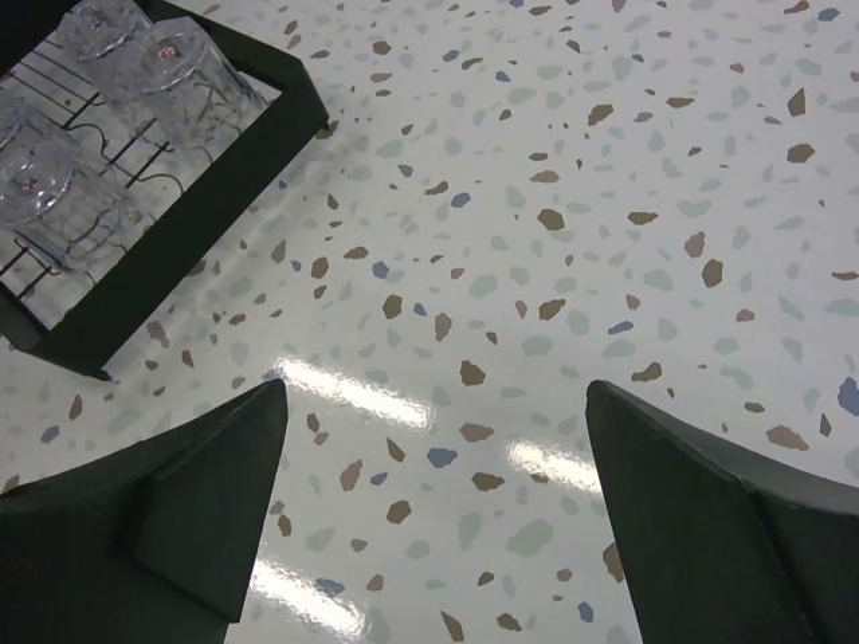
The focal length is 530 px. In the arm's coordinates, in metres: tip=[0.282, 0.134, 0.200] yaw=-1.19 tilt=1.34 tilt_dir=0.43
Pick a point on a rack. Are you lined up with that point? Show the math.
Rack: at (112, 302)
Where the gripper would land, going straight down: (507, 496)
Error right in the picture ≈ -0.255 m
Error up in the picture ≈ 0.127 m
Picture right, in the arm's axes = (cos(yaw), sin(yaw)) = (cos(-1.19), sin(-1.19)) = (0.372, -0.928)
Picture up, in the arm's axes = (-sin(yaw), cos(yaw)) = (0.928, 0.372)
Move = error right × picture right + error up × picture up = -0.255 × (0.372, -0.928) + 0.127 × (0.928, 0.372) = (0.023, 0.284) m
Goal = tip + move = (0.282, 0.134) + (0.023, 0.284) = (0.305, 0.418) m
Distance to move = √(0.023² + 0.284²) = 0.285 m
Lined up (within 0.02 m)? 0.285 ≥ 0.02, so no
